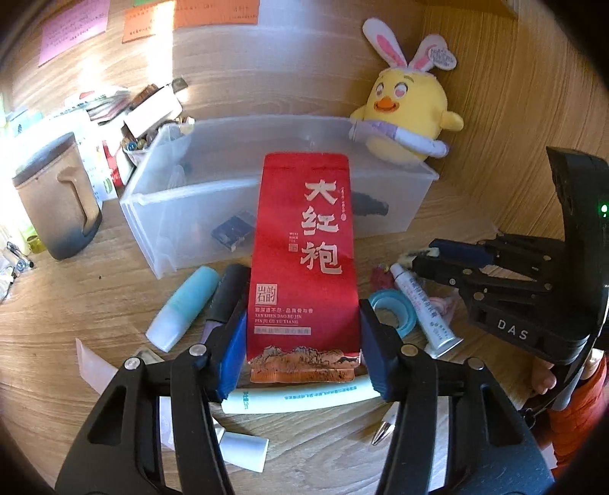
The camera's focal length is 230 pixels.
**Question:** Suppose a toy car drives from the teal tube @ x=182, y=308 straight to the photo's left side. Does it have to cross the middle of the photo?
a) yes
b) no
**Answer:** b

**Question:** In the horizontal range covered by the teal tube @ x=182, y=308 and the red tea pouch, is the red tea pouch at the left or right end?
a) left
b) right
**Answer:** b

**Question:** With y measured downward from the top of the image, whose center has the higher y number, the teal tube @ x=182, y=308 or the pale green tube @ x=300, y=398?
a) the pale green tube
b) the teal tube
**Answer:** a

